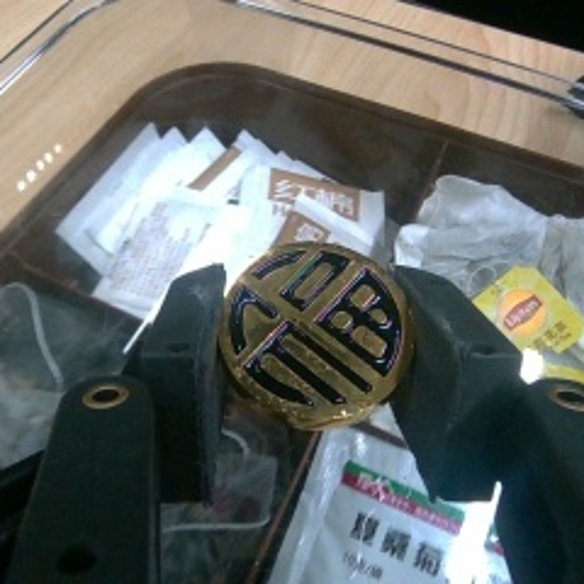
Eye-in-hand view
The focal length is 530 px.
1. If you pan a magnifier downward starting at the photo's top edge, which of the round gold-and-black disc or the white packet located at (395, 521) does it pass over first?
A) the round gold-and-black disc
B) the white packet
A) the round gold-and-black disc
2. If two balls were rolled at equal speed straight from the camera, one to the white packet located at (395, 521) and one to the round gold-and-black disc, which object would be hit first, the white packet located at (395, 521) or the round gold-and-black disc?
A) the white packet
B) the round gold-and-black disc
B) the round gold-and-black disc
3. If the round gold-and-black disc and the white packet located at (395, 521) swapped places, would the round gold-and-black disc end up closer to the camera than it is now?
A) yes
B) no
B) no
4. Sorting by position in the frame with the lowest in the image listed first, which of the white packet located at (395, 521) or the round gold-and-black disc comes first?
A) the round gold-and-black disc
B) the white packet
B) the white packet
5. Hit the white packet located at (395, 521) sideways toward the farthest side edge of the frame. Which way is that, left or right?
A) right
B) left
B) left
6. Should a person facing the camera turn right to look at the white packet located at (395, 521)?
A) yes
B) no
B) no
